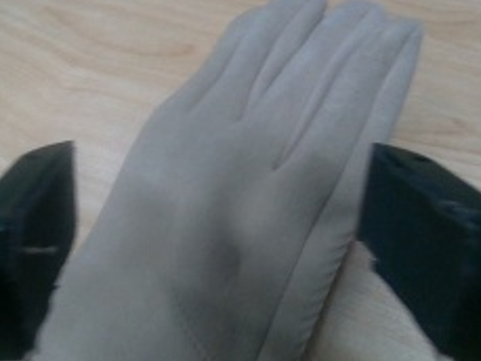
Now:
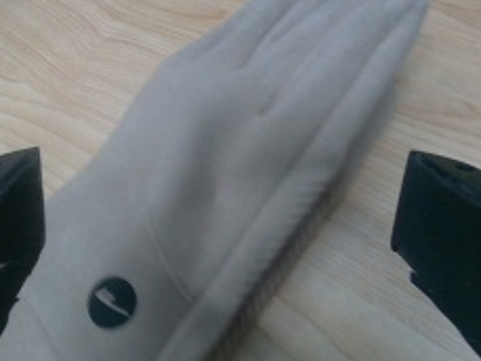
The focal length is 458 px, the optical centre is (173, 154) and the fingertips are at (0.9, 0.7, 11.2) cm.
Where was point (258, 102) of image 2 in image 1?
[269, 155]
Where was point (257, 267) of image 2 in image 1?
[300, 338]
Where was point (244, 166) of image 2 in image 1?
[268, 230]
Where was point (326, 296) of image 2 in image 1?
[365, 349]
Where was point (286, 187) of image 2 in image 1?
[314, 244]
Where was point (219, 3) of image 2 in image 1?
[184, 37]
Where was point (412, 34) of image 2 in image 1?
[412, 66]
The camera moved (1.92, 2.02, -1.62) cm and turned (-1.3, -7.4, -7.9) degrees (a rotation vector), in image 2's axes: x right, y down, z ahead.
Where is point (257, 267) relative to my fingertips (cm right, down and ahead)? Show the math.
Same point in image 1: (300, 338)
Lens distortion: small
Without the rotation = (300, 338) rotated by (1.3, 7.4, 7.9) degrees = (337, 354)
Disparity in y = 354 - 267 = 87 px
Pixels from centre = 354 - 154 = 200 px
Depth = (focal length * move down - pixels from centre * move ahead) / disparity = (458 * 2.02 - 200 * (-1.62)) / 87 = (925.16 - (-324)) / 87 = 1249.16 / 87 = 14.4 cm
Right of the camera = (x - centre x) * depth / focal length = (257 - 173) * 14.4 / 458 = 2.6 cm
Down from the camera = (y - centre y) * depth / focal length = (267 - 154) * 14.4 / 458 = 3.6 cm
Offset = (right, down, depth) - fingertips = (2.6, 3.6, 14.4) - (0.9, 0.7, 11.2) = (1.7, 2.9, 3.2) cm
Between the fingers? no
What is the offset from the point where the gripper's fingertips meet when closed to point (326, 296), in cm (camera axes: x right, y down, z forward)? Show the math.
Same point in image 1: (365, 349)
Lens distortion: small
Without the rotation = (365, 349) rotated by (1.3, 7.4, 7.9) degrees = (406, 378)
Disparity in y = 378 - 296 = 82 px
Pixels from centre = 378 - 154 = 224 px
Depth = (focal length * move down - pixels from centre * move ahead) / disparity = (458 * 2.02 - 224 * (-1.62)) / 82 = (925.16 - (-362.88)) / 82 = 1288.04 / 82 = 15.7 cm
Right of the camera = (x - centre x) * depth / focal length = (326 - 173) * 15.7 / 458 = 5.2 cm
Down from the camera = (y - centre y) * depth / focal length = (296 - 154) * 15.7 / 458 = 4.9 cm
Offset = (right, down, depth) - fingertips = (5.2, 4.9, 15.7) - (0.9, 0.7, 11.2) = (4.3, 4.2, 4.5) cm
Between the fingers? no
